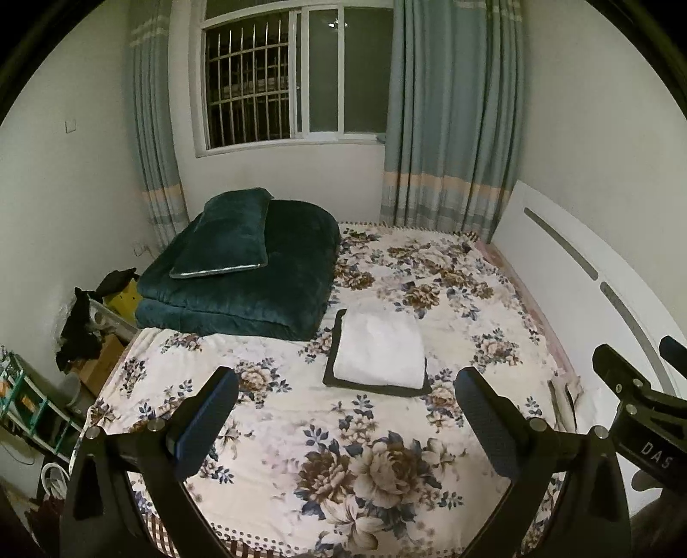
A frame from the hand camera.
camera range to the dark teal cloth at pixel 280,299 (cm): 82
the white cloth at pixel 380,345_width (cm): 25
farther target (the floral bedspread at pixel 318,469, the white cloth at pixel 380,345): white cloth
